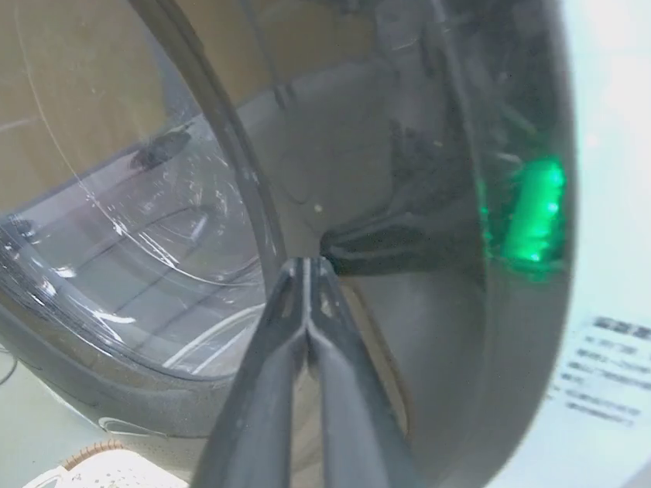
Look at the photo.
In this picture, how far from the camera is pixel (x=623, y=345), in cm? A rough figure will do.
12cm
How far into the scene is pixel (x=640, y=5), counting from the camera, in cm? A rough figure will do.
8cm
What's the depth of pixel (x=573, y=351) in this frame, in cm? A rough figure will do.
13cm
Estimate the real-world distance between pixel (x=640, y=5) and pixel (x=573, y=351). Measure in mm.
103mm
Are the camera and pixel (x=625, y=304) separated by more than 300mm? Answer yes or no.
No
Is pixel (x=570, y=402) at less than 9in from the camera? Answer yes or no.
Yes
